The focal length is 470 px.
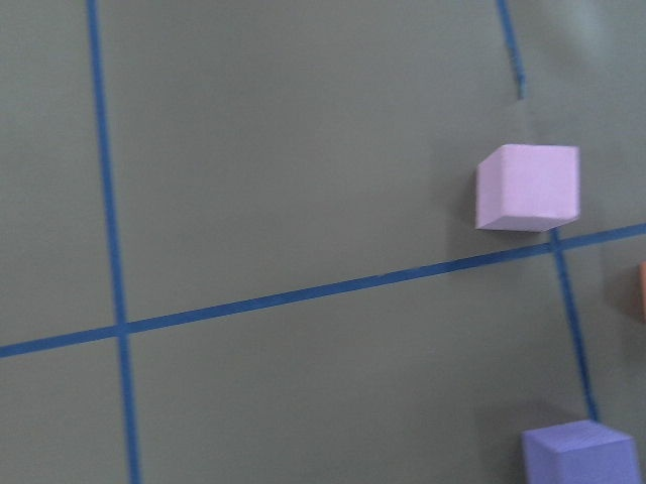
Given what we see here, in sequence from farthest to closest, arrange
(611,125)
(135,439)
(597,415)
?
(611,125) → (597,415) → (135,439)

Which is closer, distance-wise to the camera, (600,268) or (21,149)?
(21,149)

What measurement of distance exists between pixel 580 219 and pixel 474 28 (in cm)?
21.2

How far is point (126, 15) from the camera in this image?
17.12 inches

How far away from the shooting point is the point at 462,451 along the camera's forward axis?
1.349ft

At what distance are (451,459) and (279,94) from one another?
0.363 meters

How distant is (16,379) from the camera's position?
392 mm

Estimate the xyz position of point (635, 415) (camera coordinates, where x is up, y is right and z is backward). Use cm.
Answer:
(-15.7, 28.5, -42.6)

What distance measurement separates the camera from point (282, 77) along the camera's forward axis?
1.445ft

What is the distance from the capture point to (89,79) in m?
0.426

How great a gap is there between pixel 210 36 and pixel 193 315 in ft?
0.847

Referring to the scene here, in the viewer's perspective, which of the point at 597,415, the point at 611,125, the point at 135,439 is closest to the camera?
the point at 135,439

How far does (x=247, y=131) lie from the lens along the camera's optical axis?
0.432 metres

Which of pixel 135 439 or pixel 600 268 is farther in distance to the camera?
pixel 600 268

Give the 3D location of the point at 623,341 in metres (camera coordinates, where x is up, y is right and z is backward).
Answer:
(-0.090, 0.278, -0.434)

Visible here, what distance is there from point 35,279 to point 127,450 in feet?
0.541

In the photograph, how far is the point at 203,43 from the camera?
17.24 inches

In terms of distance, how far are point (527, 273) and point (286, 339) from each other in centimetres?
23.0

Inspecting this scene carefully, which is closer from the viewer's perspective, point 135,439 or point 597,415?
point 135,439

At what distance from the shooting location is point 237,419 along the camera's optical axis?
401 mm

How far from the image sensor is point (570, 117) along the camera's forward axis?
0.458 m

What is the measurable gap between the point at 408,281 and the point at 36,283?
0.324m

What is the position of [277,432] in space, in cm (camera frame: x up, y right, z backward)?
(-16.1, -4.0, -40.2)
